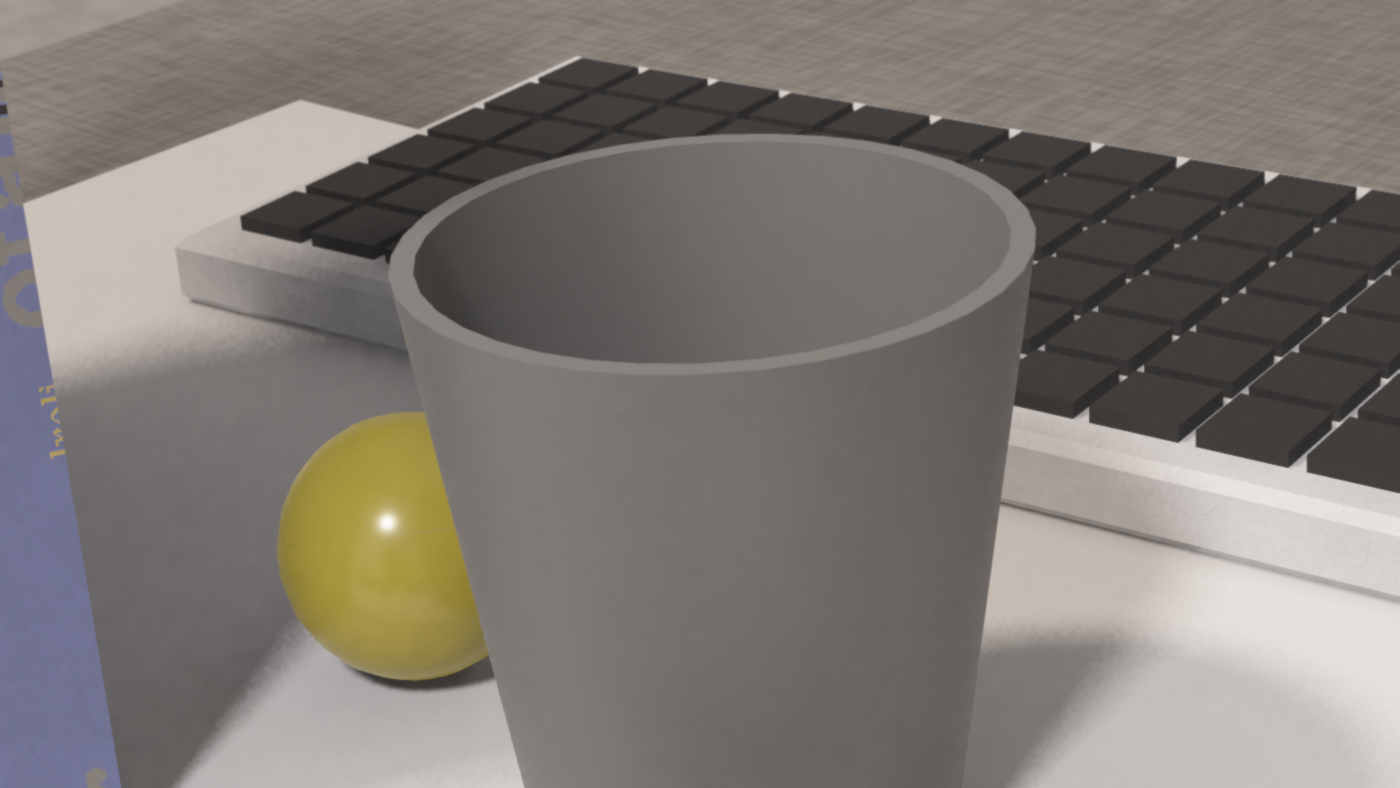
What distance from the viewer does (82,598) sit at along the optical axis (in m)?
0.38

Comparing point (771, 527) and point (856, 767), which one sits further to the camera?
point (856, 767)

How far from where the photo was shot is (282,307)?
0.56 m

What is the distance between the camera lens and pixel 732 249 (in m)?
0.39

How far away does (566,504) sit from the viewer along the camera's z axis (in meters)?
0.33

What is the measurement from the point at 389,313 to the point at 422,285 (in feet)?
0.62

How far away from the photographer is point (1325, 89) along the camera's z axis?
65.5 cm

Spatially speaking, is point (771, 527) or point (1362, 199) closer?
point (771, 527)

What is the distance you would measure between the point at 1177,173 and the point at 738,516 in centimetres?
25.7

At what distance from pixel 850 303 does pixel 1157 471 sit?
3.43 inches

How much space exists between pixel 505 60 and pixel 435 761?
12.94 inches

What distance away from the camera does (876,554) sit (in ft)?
1.10

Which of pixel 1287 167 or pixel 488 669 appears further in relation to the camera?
pixel 1287 167

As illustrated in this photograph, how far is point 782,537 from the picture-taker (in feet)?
1.08

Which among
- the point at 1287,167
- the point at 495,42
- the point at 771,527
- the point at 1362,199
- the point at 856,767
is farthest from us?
the point at 495,42

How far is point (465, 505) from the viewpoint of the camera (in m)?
0.35

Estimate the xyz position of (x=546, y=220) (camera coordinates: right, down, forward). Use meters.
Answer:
(-0.020, -0.023, 0.382)

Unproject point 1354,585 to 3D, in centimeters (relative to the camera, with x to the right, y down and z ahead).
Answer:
(10.0, 2.9, 43.9)

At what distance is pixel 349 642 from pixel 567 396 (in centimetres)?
10.7

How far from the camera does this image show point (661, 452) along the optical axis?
324 millimetres

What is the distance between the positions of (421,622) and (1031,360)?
0.412ft

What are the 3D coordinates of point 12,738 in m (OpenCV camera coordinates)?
(-0.092, 0.046, 0.385)

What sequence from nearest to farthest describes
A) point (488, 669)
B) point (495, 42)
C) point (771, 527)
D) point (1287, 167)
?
point (771, 527)
point (488, 669)
point (1287, 167)
point (495, 42)
